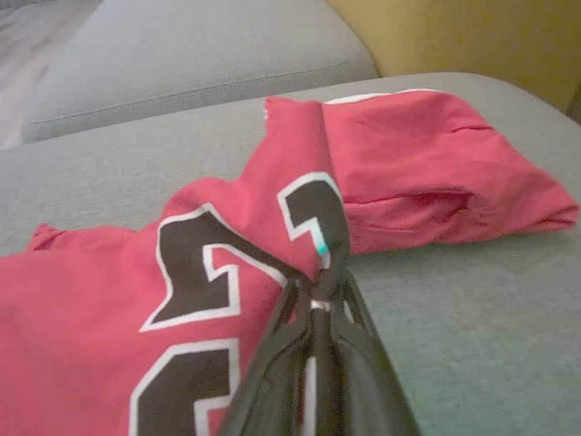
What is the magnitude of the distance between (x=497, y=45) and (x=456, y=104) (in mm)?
310

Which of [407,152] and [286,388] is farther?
[407,152]

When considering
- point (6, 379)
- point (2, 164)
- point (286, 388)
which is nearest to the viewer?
point (286, 388)

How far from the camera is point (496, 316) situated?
0.17 metres

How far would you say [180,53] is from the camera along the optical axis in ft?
1.82

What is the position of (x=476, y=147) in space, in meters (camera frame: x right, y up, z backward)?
(0.124, 0.047, -0.231)

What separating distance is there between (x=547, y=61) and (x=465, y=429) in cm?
56.2

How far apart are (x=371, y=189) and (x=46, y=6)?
3659mm

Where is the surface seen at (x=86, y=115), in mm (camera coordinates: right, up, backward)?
(-279, 140, -513)

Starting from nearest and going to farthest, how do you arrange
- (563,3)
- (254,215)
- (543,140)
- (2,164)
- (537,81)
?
(254,215)
(543,140)
(2,164)
(563,3)
(537,81)

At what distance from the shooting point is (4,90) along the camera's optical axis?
64.65 inches

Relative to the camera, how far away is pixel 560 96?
537mm

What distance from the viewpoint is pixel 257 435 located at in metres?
0.06

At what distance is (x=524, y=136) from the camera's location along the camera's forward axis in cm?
29.0

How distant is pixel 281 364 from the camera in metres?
0.07

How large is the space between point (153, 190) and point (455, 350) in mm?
223

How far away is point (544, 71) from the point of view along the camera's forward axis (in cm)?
50.4

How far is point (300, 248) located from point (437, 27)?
0.49 metres

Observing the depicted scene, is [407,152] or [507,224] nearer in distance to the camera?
[507,224]

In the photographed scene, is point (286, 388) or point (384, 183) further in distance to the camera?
point (384, 183)

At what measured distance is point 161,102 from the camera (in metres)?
0.52

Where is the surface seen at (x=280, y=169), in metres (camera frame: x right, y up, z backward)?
(-0.003, 0.014, -0.107)

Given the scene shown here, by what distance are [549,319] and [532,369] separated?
31 millimetres
